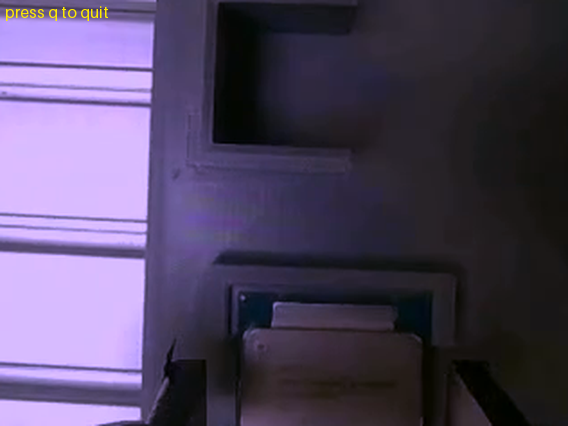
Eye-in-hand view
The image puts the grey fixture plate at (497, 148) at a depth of 17.6 cm.
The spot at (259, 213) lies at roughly 17.7 cm from the camera.
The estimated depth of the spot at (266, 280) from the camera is 16.9 cm.
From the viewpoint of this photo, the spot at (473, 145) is 17.6 cm away.
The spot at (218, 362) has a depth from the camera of 17.1 cm.
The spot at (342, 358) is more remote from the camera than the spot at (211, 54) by 3.0 cm.
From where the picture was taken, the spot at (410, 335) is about 16.7 cm away.
